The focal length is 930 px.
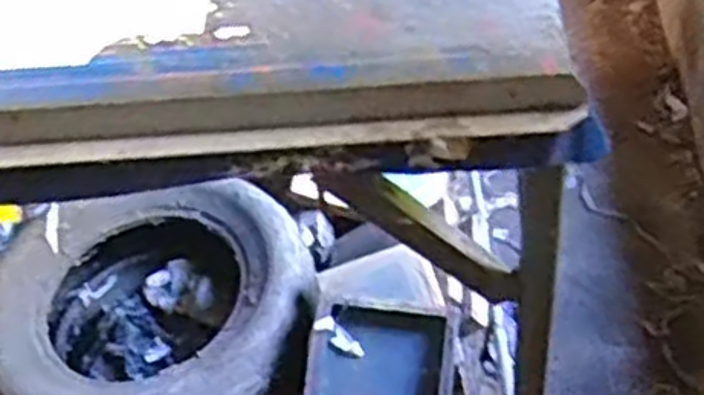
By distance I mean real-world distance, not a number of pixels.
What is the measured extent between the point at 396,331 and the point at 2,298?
0.72 metres

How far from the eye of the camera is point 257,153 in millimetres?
918

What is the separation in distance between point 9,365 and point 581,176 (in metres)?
1.15

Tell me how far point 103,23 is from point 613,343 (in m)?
1.10

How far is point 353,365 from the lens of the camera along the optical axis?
1.55 meters

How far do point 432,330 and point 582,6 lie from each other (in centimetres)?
144.8

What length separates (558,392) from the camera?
1.64 metres

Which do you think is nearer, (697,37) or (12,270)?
(12,270)

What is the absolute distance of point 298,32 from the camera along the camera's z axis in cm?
98.5

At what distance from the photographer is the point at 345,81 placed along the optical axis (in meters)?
0.91

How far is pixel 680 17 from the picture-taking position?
88.48 inches

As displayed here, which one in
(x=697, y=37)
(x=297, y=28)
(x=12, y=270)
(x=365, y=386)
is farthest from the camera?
(x=697, y=37)

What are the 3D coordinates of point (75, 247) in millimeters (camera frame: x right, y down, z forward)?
(-529, 98, 1825)

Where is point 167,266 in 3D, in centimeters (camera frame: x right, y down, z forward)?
(-36.4, 13.6, 186.4)

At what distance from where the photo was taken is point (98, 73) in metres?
0.98

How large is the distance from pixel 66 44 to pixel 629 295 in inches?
45.82

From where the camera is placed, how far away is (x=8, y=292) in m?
1.74

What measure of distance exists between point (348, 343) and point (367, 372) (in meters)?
0.06

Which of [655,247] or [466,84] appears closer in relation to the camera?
[466,84]

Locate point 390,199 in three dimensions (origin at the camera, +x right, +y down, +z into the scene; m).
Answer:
(0.042, 0.002, 1.005)

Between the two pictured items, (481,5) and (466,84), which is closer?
(466,84)

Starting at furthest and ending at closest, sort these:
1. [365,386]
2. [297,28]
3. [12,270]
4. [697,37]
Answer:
[697,37]
[12,270]
[365,386]
[297,28]

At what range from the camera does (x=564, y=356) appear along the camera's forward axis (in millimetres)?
1673
